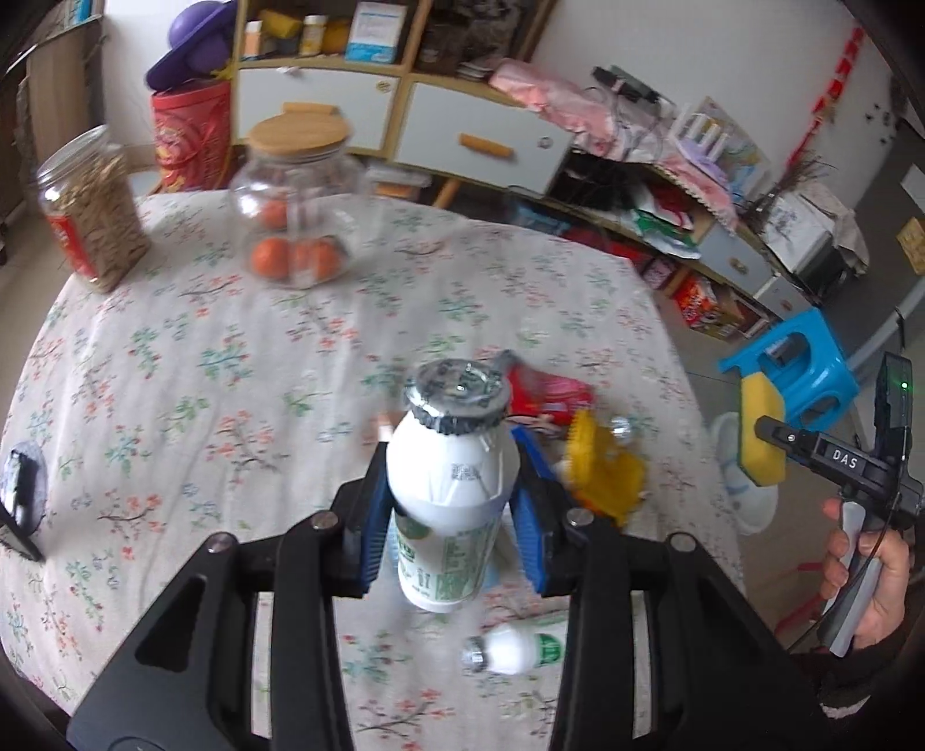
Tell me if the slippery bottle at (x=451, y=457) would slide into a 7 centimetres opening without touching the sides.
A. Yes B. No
A.
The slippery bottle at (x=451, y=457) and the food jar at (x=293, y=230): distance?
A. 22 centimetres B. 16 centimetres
A.
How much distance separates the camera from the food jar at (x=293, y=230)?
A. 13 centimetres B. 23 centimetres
B.
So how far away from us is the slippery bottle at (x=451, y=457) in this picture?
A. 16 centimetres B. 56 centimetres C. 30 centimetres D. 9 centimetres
D.
